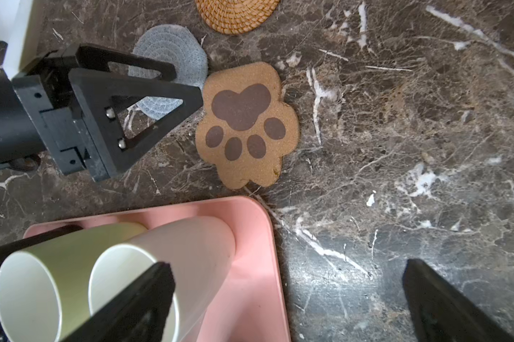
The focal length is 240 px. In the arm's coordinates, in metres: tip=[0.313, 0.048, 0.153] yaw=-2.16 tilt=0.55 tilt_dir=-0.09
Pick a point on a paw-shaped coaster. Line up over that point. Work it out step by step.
Paw-shaped coaster: at (247, 131)
Spot straight below the gripper: (331, 196)
Gap right in the image ≈ -0.086 m
Gap up in the image ≈ 0.059 m
Image right, in the arm's axes = (cos(yaw), sin(yaw)) = (cos(-2.16), sin(-2.16)) = (-0.556, -0.831)
Image up, in the arm's axes = (-sin(yaw), cos(yaw)) = (0.831, -0.556)
Move = gap right * image right + gap up * image up = -0.086 * (-0.556, -0.831) + 0.059 * (0.831, -0.556) = (0.097, 0.039) m
Target = tip + move = (0.313, 0.048) + (0.097, 0.039) = (0.410, 0.087) m
Length of the move = sqrt(0.097^2 + 0.039^2) = 0.105 m
Lined up already (within 0.02 m)? 0.105 >= 0.02, so no
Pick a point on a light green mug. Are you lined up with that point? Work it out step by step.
Light green mug: at (41, 286)
Spot straight below the gripper: (331, 196)
Gap right in the image ≈ -0.266 m
Gap up in the image ≈ -0.083 m
Image right, in the arm's axes = (cos(yaw), sin(yaw)) = (cos(-2.16), sin(-2.16)) = (-0.556, -0.831)
Image up, in the arm's axes = (-sin(yaw), cos(yaw)) = (0.831, -0.556)
Move = gap right * image right + gap up * image up = -0.266 * (-0.556, -0.831) + (-0.083) * (0.831, -0.556) = (0.079, 0.267) m
Target = tip + move = (0.313, 0.048) + (0.079, 0.267) = (0.392, 0.315) m
Length of the move = sqrt(0.079^2 + 0.267^2) = 0.278 m
Lined up (within 0.02 m)? 0.278 >= 0.02, so no
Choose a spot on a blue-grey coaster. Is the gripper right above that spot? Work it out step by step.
Blue-grey coaster: at (168, 43)
Spot straight below the gripper: (331, 196)
Gap right in the image ≈ -0.186 m
Gap up in the image ≈ 0.154 m
Image right, in the arm's axes = (cos(yaw), sin(yaw)) = (cos(-2.16), sin(-2.16)) = (-0.556, -0.831)
Image up, in the arm's axes = (-sin(yaw), cos(yaw)) = (0.831, -0.556)
Move = gap right * image right + gap up * image up = -0.186 * (-0.556, -0.831) + 0.154 * (0.831, -0.556) = (0.231, 0.069) m
Target = tip + move = (0.313, 0.048) + (0.231, 0.069) = (0.544, 0.117) m
Length of the move = sqrt(0.231^2 + 0.069^2) = 0.241 m
Lined up (within 0.02 m)? 0.241 >= 0.02, so no
